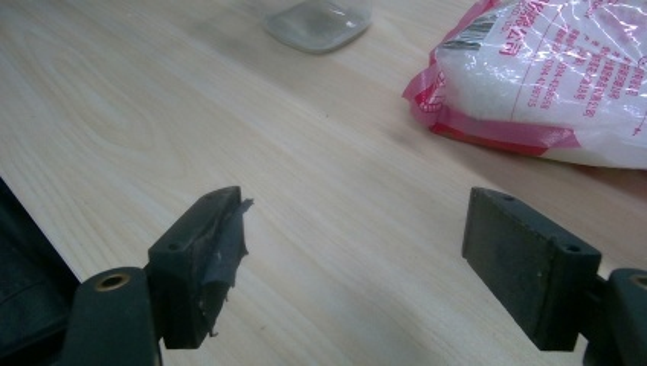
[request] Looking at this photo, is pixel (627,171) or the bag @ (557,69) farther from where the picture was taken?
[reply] Pixel (627,171) is farther.
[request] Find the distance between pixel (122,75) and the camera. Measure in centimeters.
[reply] Roughly 22.1 cm from the viewpoint.
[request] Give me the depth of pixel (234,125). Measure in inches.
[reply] Roughly 7.7 in from the viewpoint.
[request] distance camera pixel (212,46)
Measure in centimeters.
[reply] The depth is 23.9 cm.
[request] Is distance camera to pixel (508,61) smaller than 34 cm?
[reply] yes
